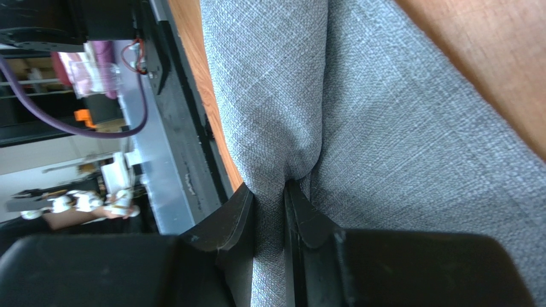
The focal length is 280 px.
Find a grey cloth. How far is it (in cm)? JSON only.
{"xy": [355, 115], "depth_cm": 10.9}
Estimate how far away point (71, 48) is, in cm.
30.2
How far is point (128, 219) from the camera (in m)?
0.961
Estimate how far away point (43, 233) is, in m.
0.872
